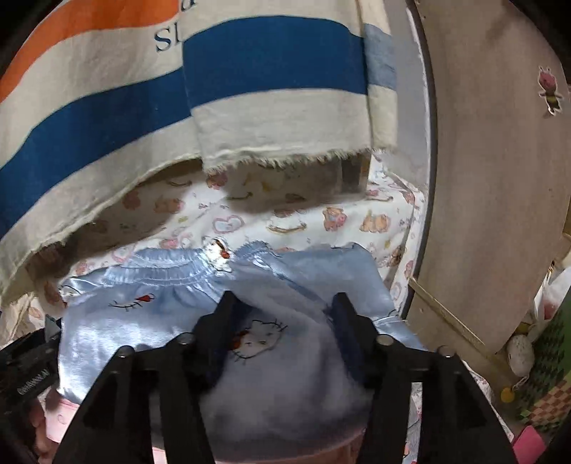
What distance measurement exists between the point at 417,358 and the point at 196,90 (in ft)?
0.648

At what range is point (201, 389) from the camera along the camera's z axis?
6.3 centimetres

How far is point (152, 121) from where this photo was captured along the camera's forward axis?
0.532ft

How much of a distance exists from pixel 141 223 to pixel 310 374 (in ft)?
0.939

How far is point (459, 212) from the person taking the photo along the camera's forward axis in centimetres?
22.6

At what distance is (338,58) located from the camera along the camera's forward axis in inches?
4.48

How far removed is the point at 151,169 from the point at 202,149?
89 mm

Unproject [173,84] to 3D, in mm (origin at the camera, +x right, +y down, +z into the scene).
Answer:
(-109, -151, 153)

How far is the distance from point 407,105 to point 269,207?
260 millimetres

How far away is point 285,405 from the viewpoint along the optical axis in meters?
0.068

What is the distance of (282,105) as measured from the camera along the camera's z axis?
0.124 meters

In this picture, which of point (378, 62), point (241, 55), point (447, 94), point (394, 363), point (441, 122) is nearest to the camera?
point (394, 363)

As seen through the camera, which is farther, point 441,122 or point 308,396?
point 441,122

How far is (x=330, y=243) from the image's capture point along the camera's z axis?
0.831 feet

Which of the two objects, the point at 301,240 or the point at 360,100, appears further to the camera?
the point at 301,240

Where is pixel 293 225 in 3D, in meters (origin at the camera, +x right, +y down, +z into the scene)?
(0.008, -0.016, 0.239)

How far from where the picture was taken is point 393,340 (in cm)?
7.4

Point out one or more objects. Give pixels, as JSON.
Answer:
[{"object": "pants", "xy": [161, 303]}, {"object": "green checkered box", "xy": [550, 375]}]
